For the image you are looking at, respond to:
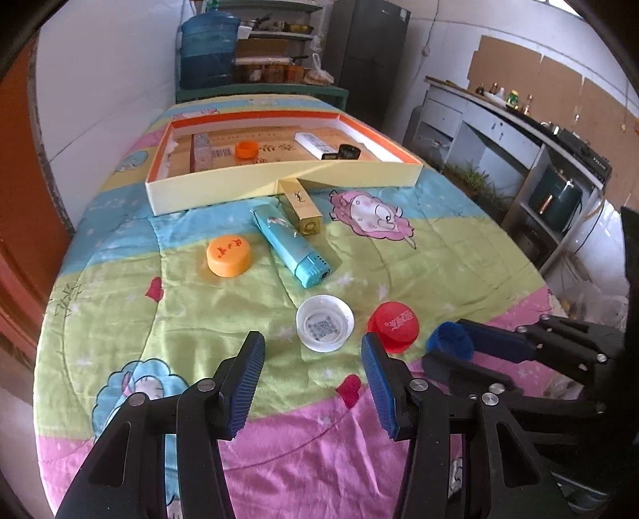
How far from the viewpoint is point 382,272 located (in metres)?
0.171

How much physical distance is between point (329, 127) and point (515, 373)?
0.446m

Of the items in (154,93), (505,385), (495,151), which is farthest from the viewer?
(495,151)

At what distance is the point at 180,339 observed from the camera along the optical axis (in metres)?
0.118

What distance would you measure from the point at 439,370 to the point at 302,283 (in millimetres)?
97

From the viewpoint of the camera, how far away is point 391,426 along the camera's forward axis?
0.213 feet

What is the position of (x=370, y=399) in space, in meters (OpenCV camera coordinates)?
(0.029, 0.065, 0.114)

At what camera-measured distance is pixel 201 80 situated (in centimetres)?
73.2

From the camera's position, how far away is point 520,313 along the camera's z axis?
0.168 m

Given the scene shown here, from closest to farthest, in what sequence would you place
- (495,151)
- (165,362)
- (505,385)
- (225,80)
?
(505,385) → (165,362) → (225,80) → (495,151)

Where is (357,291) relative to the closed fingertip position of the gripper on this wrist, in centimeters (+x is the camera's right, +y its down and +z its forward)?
(2.7, -2.4, 2.5)

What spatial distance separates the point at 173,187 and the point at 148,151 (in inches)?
8.14

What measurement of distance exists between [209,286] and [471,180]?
4.905ft

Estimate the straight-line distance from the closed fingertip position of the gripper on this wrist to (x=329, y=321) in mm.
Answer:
13

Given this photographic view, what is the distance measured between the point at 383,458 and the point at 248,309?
0.360 ft

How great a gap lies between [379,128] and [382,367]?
8.484ft

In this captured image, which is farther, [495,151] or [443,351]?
[495,151]

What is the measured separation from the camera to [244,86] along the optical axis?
2.649 feet

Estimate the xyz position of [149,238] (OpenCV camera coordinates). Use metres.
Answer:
(-0.131, -0.028, 0.162)

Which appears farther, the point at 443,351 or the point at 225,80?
the point at 225,80

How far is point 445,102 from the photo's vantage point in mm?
1041

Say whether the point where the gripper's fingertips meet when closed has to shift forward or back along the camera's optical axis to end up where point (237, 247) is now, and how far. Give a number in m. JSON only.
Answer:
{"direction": "forward", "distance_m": 0.025}

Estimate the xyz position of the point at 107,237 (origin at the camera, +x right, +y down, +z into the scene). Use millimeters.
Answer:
(-179, -31, 155)

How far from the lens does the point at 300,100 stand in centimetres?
61.7

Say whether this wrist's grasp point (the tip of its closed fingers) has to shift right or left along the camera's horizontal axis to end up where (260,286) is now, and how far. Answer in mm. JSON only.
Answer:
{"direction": "left", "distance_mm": 34}

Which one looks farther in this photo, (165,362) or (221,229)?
(221,229)

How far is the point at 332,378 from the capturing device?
0.119 metres
